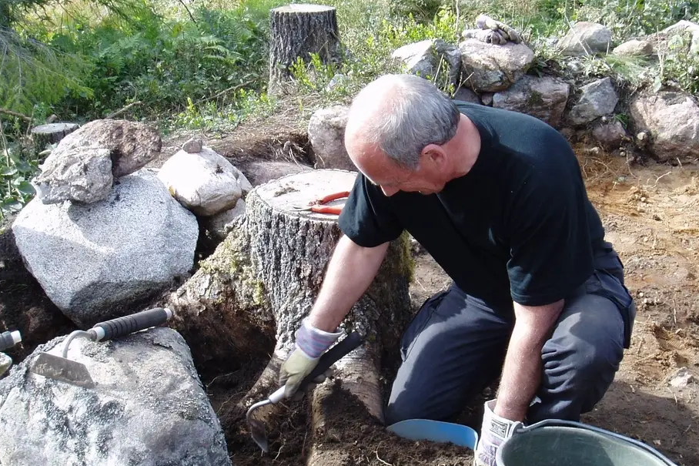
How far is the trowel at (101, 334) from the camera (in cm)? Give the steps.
Opposite edges: (54, 379), (163, 308)
True size ≈ 35.2 cm
Size in pixels = √((163 - 54)² + (379 - 308)²) = 130 px
Focal length ≈ 710 px
Distance = focal length × true size / size in pixels = 710 × 35.2 / 130 = 192.2 cm
